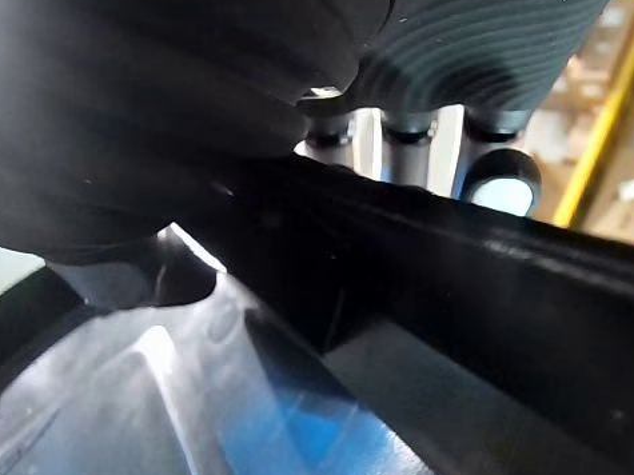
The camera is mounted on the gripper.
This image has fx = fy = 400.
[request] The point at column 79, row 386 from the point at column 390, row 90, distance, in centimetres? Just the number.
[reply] 11.1
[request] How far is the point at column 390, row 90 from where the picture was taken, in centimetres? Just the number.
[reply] 8.5
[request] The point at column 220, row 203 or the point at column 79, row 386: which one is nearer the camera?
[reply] point at column 220, row 203
